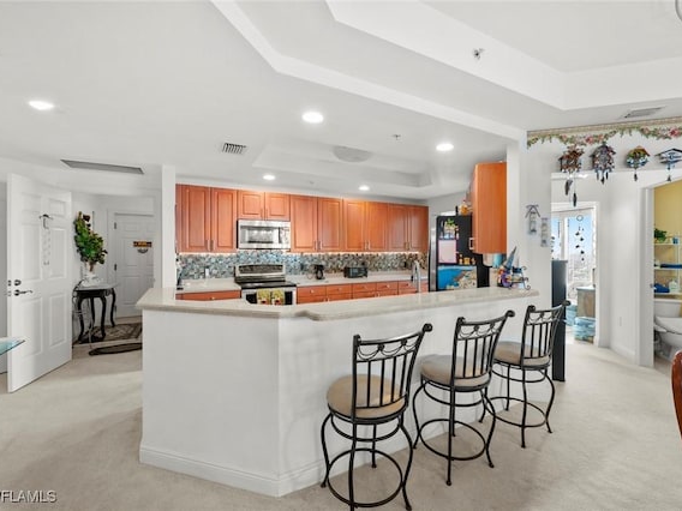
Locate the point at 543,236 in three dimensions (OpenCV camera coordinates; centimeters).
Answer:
(178, -16, 307)

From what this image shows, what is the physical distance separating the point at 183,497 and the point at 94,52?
2.32 metres

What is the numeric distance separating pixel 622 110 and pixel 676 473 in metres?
2.47

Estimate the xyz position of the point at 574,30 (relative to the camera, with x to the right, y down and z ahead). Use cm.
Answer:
(139, -134, 207)

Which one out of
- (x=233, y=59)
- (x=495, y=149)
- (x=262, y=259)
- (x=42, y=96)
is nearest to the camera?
(x=233, y=59)

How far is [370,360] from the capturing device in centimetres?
160

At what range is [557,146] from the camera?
3072 millimetres

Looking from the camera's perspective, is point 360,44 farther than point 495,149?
No

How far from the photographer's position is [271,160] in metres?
4.25

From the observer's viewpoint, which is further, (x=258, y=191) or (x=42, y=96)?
(x=258, y=191)

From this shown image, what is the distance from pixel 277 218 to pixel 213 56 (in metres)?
3.37

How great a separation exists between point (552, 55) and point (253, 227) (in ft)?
12.6

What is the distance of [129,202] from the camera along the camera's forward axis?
6.75m

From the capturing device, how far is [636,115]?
8.92 ft

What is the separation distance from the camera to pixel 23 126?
9.44 feet

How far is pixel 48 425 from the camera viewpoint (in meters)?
2.82

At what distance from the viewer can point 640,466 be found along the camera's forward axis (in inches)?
82.8

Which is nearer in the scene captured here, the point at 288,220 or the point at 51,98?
the point at 51,98

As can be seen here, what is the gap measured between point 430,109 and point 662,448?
2782mm

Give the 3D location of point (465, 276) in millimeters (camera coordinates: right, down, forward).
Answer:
(1385, 234, 3912)

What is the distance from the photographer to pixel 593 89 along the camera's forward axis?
255cm

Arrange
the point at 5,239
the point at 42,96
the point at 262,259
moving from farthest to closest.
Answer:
the point at 262,259, the point at 5,239, the point at 42,96

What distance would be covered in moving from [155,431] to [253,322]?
3.30 ft
